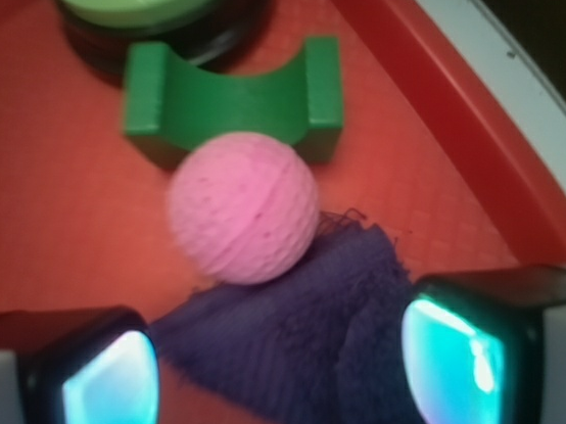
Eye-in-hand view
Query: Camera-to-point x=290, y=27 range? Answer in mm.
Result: 133 millimeters
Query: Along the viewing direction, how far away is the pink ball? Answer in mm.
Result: 82 millimeters
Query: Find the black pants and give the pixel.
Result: Not found
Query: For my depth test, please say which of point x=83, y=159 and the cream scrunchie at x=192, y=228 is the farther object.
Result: Not in frame
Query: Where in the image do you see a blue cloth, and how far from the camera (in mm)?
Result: x=299, y=344, 91 millimeters
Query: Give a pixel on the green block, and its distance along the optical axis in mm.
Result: x=240, y=98, 113 millimeters
